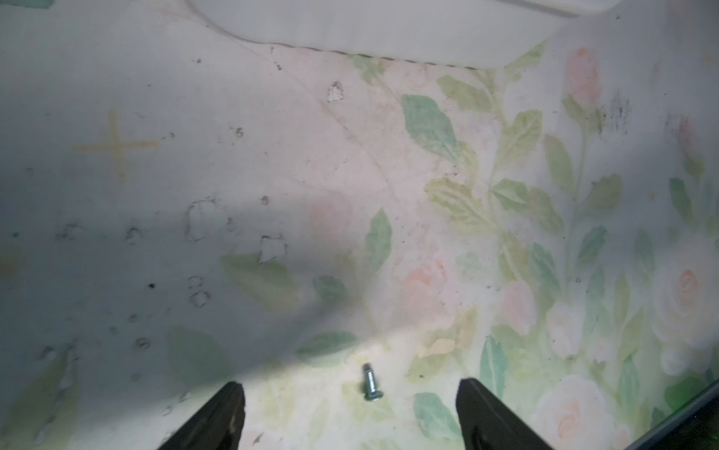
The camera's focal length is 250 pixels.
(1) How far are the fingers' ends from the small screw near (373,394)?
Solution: 6.8 centimetres
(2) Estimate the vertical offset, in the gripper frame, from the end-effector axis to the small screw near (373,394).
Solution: down by 5.9 centimetres
